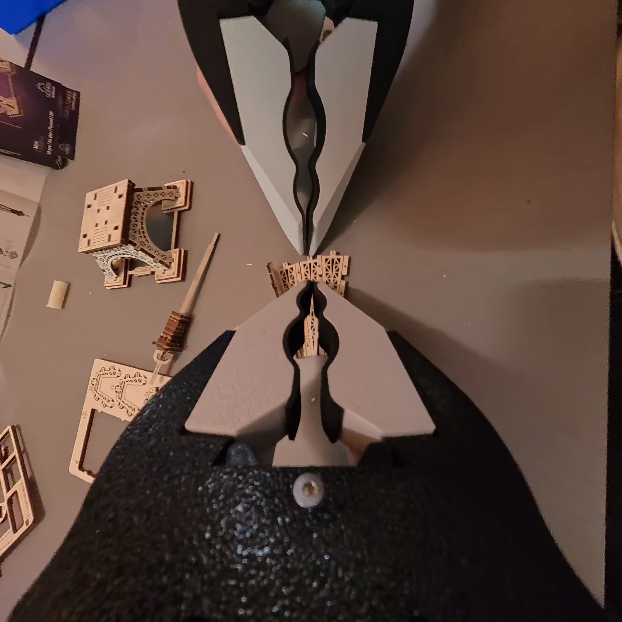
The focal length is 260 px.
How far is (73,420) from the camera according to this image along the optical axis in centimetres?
21.9

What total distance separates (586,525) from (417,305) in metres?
0.111

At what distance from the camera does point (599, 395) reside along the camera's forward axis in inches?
4.36

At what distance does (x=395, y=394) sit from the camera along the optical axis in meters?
0.073

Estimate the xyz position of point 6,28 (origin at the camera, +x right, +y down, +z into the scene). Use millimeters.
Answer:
(-432, -401, 370)

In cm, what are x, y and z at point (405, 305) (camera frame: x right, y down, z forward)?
(5.2, -0.3, 14.3)

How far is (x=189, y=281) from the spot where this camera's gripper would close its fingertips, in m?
0.104

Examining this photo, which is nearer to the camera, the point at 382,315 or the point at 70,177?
the point at 382,315

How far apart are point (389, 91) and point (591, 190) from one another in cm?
12.3

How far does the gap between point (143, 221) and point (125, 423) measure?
152 mm

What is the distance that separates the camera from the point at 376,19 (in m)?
0.105

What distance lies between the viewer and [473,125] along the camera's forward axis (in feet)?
0.473

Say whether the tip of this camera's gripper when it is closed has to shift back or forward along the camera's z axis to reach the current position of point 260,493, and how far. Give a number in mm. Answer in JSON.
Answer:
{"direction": "back", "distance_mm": 103}

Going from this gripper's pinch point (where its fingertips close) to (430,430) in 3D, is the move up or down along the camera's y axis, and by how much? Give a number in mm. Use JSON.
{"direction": "down", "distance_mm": 44}

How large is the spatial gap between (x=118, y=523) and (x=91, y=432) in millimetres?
223

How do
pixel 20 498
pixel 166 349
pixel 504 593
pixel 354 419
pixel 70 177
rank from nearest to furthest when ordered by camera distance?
pixel 504 593
pixel 354 419
pixel 166 349
pixel 20 498
pixel 70 177

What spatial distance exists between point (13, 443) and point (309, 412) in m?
0.281

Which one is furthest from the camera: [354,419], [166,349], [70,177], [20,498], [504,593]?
[70,177]

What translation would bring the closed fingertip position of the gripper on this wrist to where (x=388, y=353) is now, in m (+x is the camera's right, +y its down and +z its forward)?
(0.026, 0.029, -0.065)

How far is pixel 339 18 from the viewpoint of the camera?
10.9 centimetres

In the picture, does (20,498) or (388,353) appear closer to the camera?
(388,353)

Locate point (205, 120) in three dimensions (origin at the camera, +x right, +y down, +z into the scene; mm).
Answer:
(-88, -159, 218)

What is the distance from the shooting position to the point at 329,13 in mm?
109

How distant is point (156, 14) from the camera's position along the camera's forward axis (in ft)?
0.872

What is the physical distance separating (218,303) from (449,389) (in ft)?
0.512

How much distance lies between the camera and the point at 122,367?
0.672 feet

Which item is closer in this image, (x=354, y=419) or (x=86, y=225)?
(x=354, y=419)
